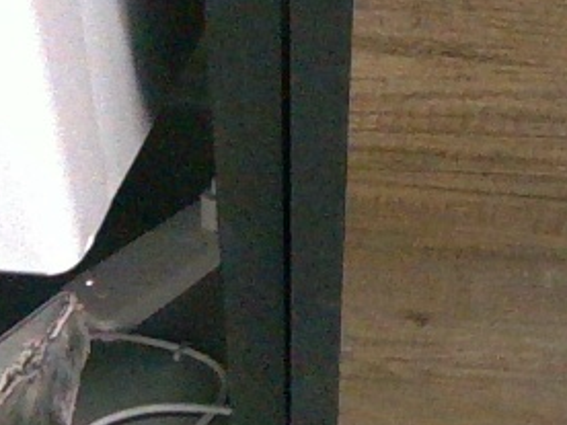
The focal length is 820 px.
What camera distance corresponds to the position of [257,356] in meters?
0.527

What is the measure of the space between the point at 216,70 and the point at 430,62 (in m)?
0.103

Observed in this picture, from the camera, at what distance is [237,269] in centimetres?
48.0

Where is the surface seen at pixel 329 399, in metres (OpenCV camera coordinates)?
(0.030, 0.120, 0.538)

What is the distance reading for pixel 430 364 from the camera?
1.649 ft

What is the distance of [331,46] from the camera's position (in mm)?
380

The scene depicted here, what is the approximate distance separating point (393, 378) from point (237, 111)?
0.208m

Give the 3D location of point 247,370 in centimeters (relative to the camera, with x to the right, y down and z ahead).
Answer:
(-2.2, 10.1, 53.8)

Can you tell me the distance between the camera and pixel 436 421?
0.537m

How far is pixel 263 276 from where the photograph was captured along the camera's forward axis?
1.573 ft

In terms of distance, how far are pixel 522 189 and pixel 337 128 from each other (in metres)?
0.100

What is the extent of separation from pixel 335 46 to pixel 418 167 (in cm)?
7.8

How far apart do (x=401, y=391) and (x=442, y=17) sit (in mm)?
256

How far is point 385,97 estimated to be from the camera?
1.288 ft

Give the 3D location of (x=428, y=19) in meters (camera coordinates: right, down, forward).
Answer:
(0.066, -0.088, 0.366)

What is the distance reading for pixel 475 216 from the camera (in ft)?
1.402

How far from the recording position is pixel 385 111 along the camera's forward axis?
397mm

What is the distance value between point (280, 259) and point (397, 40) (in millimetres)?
153
